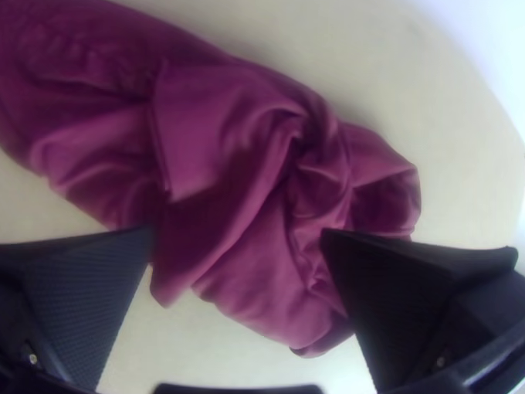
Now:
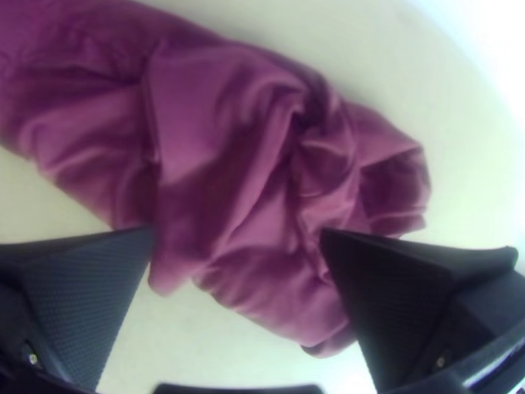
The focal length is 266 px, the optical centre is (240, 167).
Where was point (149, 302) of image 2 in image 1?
[149, 307]
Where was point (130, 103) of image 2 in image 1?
[136, 122]
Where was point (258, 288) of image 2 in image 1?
[254, 299]
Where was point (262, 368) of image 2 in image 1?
[255, 368]
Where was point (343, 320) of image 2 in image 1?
[327, 327]
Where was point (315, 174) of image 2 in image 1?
[310, 196]
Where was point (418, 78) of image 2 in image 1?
[418, 95]
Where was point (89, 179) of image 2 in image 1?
[98, 194]
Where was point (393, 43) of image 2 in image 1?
[395, 59]
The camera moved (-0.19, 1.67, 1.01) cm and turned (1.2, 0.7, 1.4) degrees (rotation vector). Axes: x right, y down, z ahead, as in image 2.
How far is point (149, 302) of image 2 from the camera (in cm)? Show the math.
In image 1: (149, 307)
Lens distortion: too large to triangulate
Estimated depth ≈ 16.7 cm
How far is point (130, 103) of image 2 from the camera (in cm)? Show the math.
In image 1: (136, 122)
Lens distortion: too large to triangulate
Estimated depth ≈ 16.9 cm
